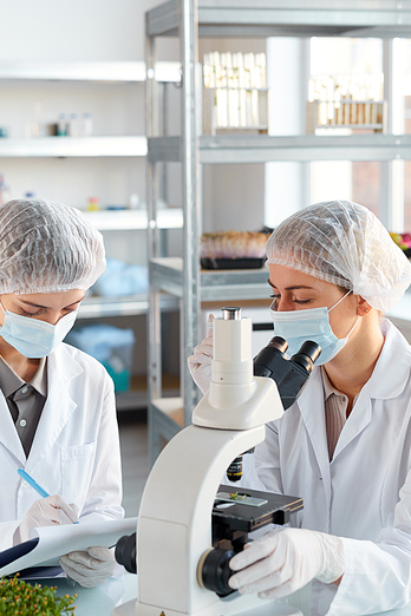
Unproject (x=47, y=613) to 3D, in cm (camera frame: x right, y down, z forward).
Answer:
(-18, 35, 104)

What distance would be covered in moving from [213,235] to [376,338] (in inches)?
60.8

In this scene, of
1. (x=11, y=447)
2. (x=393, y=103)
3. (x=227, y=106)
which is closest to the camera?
(x=11, y=447)

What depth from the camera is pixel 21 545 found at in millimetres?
1164

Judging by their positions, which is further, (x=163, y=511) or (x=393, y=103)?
(x=393, y=103)

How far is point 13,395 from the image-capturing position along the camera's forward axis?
66.3 inches

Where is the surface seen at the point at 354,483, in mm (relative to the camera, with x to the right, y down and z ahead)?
(258, 303, 1587)

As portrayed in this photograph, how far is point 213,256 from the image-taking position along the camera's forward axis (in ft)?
10.2

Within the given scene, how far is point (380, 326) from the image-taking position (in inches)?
66.1

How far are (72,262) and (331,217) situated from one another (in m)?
0.47

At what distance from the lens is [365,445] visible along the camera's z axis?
1.58m

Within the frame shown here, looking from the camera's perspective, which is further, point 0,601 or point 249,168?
point 249,168

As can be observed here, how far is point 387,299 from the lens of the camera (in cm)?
163

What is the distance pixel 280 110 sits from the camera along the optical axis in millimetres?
4601

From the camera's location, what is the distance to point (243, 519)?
108 cm

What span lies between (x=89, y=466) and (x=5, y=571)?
529 mm

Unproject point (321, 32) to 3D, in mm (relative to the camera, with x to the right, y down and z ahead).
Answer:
(424, -1005, 3304)

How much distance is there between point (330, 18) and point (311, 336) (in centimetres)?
175

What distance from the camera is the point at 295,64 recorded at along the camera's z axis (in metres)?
4.61

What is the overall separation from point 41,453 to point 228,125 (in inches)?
66.8

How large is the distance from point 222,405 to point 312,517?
63cm

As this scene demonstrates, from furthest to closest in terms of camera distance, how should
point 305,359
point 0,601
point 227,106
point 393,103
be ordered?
point 393,103 > point 227,106 > point 305,359 > point 0,601

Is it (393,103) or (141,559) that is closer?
(141,559)
